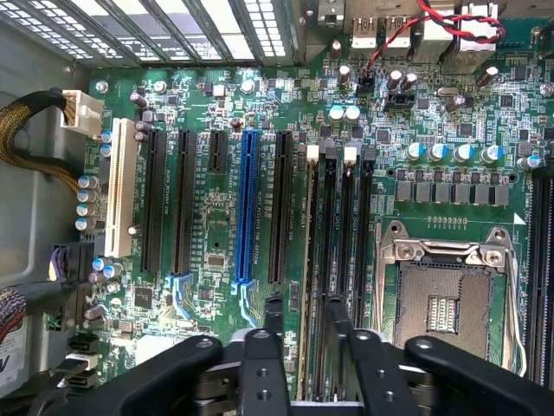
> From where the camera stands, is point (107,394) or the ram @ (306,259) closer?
Pretty sure it's point (107,394).
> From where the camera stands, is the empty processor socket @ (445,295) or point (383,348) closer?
Pretty sure it's point (383,348).
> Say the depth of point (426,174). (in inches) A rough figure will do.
About 8in.
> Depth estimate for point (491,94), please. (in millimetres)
Estimated at 191mm.
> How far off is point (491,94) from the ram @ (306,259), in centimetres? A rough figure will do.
~14cm
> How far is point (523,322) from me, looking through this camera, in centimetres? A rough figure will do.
Close to 19cm.
